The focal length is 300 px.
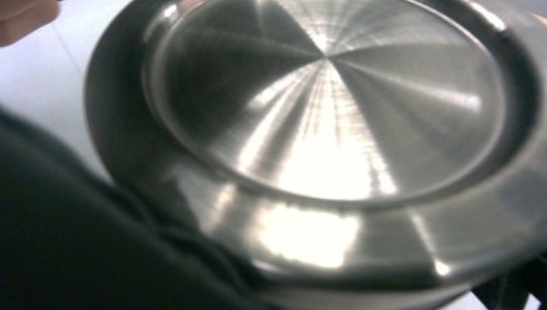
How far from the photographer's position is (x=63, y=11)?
334 mm

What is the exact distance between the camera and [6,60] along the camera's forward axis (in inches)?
11.08

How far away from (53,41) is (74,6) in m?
0.068

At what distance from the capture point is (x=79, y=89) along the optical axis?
10.28 inches

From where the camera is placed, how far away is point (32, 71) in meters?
0.274

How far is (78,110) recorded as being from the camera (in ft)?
0.807

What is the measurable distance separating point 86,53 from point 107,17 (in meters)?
0.064

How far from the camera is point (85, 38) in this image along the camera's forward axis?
30.6 centimetres

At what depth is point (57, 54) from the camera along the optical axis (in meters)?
0.289

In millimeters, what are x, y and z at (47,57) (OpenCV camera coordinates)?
(-219, -94, 286)

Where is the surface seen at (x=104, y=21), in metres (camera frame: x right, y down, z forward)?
(-0.184, -0.145, 0.323)

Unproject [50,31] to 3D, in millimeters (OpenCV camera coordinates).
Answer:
(-235, -131, 311)

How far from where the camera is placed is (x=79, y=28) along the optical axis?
316 mm

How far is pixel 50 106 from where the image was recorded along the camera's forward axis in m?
0.248
